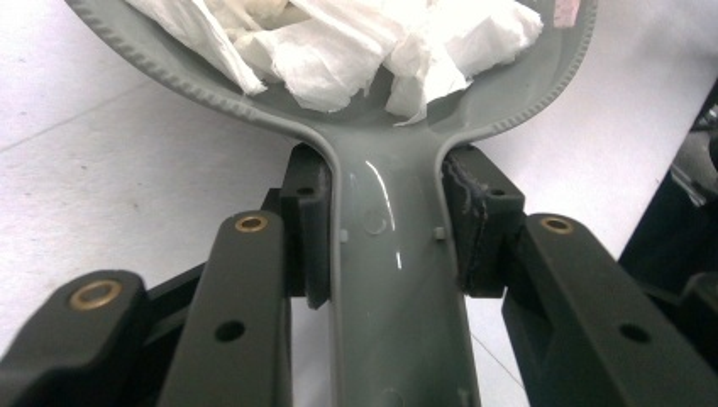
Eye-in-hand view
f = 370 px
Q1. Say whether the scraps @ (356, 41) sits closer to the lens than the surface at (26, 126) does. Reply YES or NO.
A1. YES

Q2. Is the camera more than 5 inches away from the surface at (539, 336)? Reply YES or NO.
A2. NO

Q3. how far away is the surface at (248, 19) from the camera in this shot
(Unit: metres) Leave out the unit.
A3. 0.105

